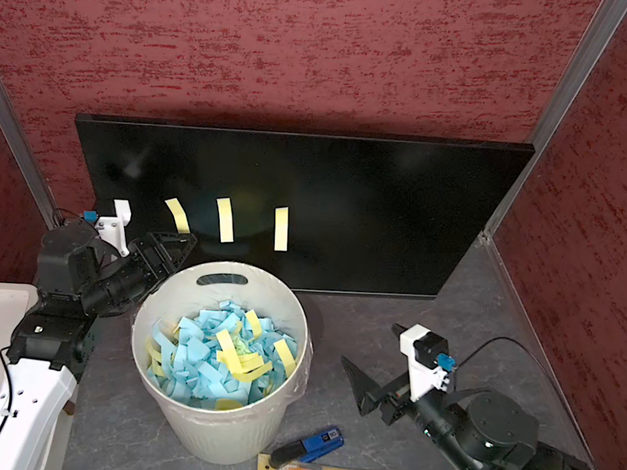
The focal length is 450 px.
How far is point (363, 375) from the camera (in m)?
0.595
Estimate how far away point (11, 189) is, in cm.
105.2
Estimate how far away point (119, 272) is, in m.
0.592
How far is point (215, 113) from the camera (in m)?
1.003
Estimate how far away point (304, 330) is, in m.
0.677
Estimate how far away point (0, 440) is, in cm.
43.3
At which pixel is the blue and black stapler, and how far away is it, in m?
(312, 448), 0.866 m
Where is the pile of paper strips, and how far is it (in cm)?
(225, 356), 71.7 cm
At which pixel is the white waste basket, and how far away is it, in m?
(251, 433), 0.712 m
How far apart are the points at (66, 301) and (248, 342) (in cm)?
31.5
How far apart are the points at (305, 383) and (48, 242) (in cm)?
40.2
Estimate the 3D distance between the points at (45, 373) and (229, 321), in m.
0.339
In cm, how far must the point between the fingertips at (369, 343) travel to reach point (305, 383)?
11.2
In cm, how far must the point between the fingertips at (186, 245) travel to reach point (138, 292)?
11.5
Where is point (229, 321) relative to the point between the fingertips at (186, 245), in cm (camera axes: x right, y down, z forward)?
6.2, 12.5, 6.7
